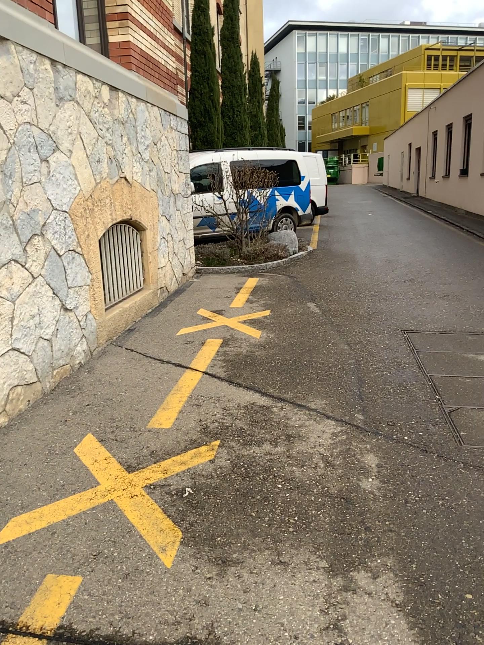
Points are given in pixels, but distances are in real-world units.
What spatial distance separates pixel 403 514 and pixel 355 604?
1.95 feet

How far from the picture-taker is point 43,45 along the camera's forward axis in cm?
360

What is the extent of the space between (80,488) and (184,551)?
69 cm

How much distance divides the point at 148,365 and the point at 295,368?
45.5 inches

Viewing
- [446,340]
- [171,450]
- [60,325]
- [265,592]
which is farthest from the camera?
[446,340]

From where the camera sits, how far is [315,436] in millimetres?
3104

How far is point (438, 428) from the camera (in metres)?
3.20

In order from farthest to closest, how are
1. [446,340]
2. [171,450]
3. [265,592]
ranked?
[446,340], [171,450], [265,592]

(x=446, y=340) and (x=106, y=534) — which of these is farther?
(x=446, y=340)

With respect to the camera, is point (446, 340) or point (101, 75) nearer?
point (101, 75)

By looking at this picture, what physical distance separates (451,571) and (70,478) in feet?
5.82

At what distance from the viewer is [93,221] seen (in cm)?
444

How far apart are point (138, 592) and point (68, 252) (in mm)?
2660

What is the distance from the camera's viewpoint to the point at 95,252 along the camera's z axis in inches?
176

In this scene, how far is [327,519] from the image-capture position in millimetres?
2357

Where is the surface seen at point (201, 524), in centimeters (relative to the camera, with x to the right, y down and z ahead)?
(-17, 91, 234)

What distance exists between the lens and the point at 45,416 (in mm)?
3402

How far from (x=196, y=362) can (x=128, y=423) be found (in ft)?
3.61

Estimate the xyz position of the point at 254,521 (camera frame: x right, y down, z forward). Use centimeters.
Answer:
(6, 90, 235)

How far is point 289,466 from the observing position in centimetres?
278

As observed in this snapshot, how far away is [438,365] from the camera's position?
4.18m

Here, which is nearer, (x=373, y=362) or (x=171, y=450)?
(x=171, y=450)

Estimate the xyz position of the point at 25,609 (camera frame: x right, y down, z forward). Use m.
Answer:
(-0.77, 1.05, 1.92)
